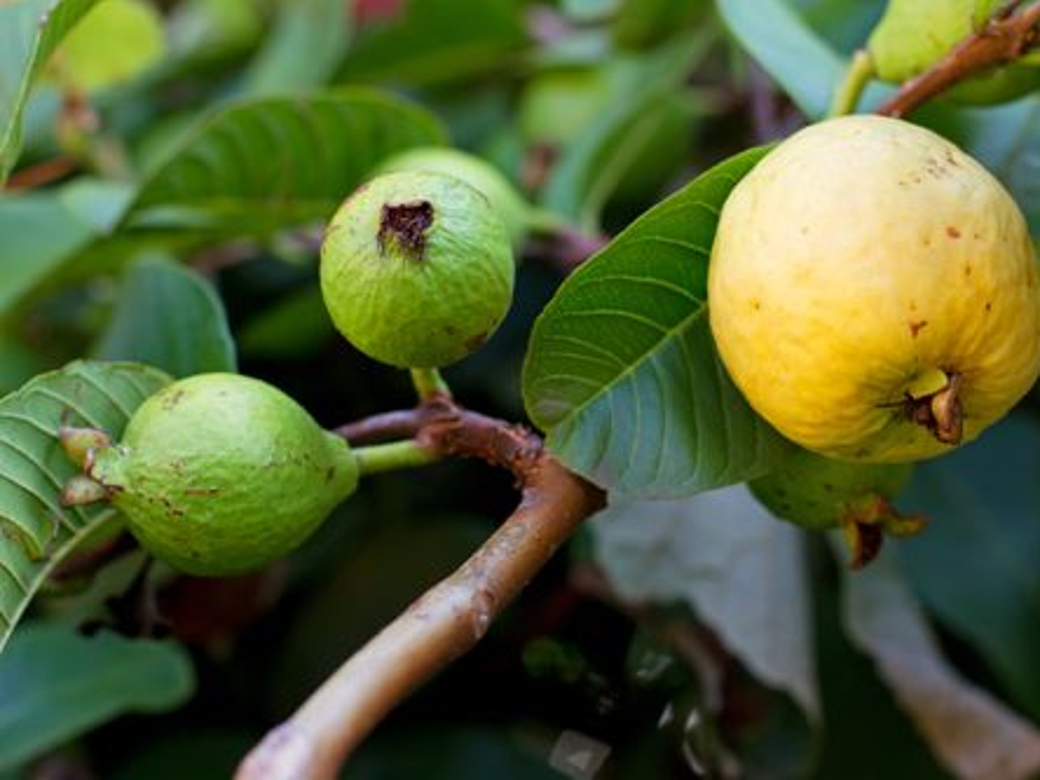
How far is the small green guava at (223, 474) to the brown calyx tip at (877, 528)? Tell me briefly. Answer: I get 11.7 centimetres.
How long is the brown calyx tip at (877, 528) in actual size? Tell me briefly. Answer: Looks like 1.5 centimetres.
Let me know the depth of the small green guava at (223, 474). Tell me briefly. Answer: Somewhere near 40.2 centimetres.
